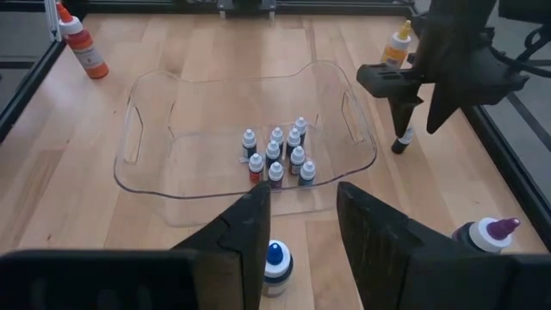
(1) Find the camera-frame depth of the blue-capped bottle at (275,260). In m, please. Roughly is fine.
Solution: 0.23
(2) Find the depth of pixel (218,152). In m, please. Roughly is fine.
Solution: 0.40
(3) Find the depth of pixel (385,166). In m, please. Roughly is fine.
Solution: 0.40
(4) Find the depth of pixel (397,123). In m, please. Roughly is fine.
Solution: 0.38
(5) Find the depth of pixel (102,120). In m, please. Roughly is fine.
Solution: 0.43
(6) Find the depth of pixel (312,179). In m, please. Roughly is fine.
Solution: 0.36
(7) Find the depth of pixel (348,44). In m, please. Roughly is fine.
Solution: 0.59
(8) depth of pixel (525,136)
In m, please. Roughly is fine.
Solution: 1.68
